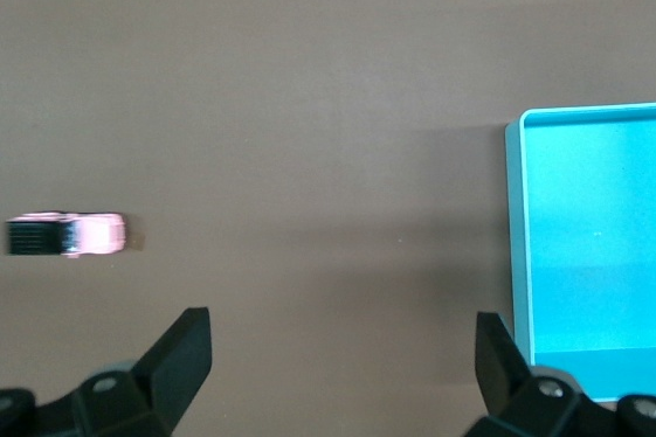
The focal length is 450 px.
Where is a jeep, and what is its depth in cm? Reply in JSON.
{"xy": [64, 235], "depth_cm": 55.2}
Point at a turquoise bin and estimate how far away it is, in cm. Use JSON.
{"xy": [515, 250], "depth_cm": 55.1}
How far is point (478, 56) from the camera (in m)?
0.580
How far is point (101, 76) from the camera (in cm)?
59.4
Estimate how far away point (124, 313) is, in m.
0.599
